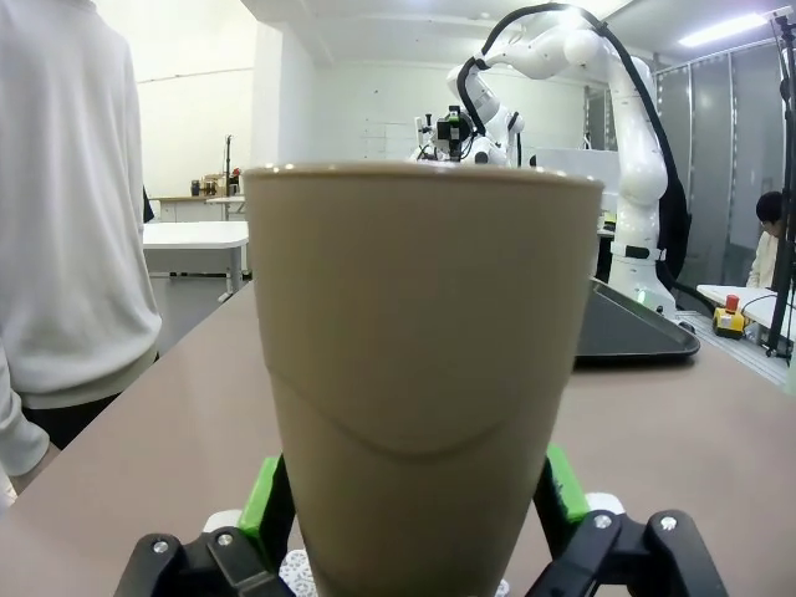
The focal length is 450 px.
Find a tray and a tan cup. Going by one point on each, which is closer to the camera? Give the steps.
Tray: pixel (623, 332), depth ≈ 47.9 cm
Tan cup: pixel (421, 289), depth ≈ 6.3 cm
Comparison: 6.3 < 47.9
Answer: tan cup
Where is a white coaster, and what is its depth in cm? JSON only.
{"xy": [296, 575], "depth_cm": 16.4}
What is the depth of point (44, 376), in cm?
39.5
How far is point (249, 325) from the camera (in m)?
0.470
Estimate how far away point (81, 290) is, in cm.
44.7
